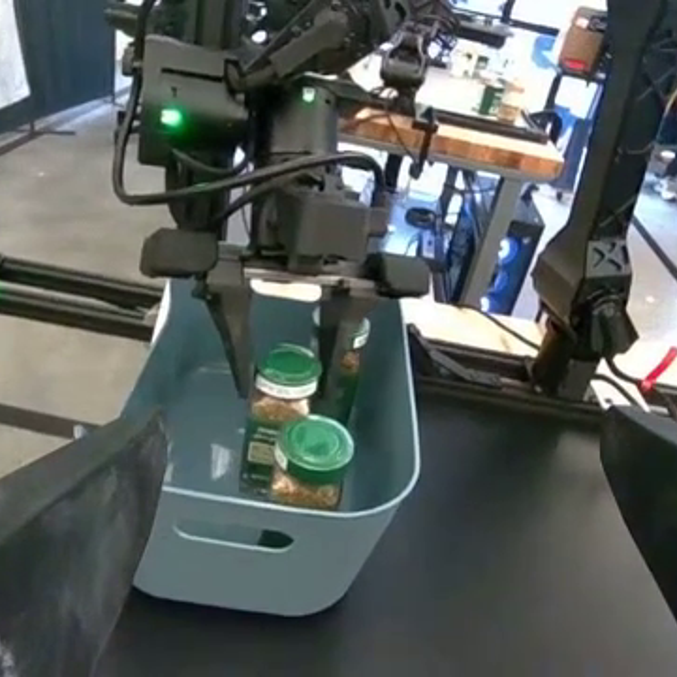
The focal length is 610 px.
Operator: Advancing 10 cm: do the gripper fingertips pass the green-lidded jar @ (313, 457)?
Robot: nope
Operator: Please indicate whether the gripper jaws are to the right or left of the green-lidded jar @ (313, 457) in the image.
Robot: right
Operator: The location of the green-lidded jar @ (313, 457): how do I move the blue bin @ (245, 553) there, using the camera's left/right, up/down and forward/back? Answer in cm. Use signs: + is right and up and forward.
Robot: 3.5, 4.7, 1.9
